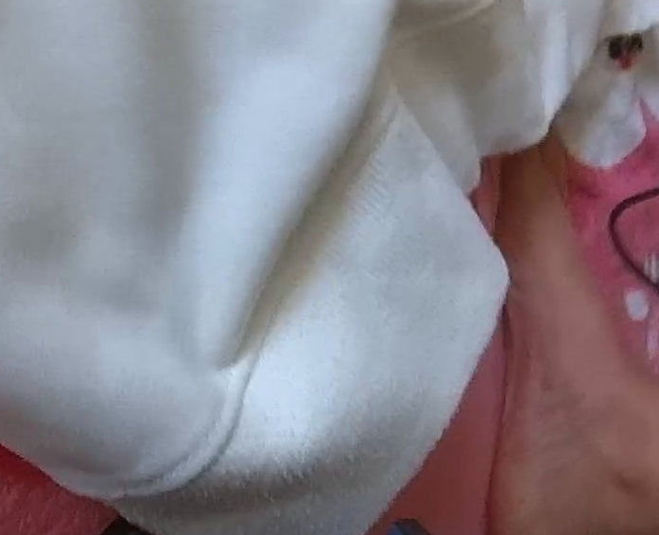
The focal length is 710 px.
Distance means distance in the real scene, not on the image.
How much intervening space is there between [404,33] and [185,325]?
0.359 ft

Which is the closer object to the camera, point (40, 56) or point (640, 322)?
point (40, 56)

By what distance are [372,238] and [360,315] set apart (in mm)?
19

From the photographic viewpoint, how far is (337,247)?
158mm

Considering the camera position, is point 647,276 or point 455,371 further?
point 647,276

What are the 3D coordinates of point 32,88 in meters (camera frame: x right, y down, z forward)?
(-0.049, -0.031, 0.109)

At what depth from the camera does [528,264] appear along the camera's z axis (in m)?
0.296

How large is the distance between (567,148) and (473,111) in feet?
0.367

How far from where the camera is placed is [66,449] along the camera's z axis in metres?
0.114

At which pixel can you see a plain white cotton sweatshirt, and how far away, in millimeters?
(40, 58), 110 millimeters

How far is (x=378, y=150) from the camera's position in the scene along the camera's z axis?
0.168 metres

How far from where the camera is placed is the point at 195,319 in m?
0.132

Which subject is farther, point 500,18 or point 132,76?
point 500,18

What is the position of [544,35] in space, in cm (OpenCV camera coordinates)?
(8.9, -9.8, 27.4)

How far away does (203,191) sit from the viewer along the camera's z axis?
136mm

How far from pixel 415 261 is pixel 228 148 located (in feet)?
0.183

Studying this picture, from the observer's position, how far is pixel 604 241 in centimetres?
34.7

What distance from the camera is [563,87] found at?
0.918 feet
